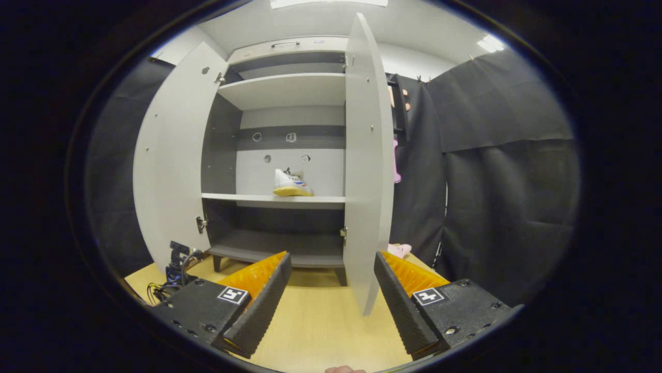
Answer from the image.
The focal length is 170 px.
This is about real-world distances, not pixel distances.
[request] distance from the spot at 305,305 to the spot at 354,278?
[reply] 7.7 inches.
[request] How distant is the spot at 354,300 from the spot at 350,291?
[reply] 1.9 inches.
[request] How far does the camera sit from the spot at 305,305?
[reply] 13.2 inches.
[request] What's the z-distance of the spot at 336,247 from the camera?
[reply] 19.7 inches.
